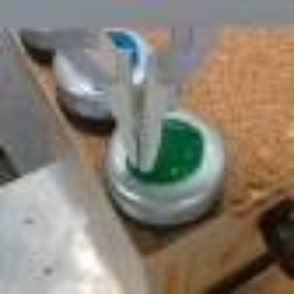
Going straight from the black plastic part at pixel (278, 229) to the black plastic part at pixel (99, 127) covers 15.2 cm.
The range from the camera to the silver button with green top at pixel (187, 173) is 18.6 cm.
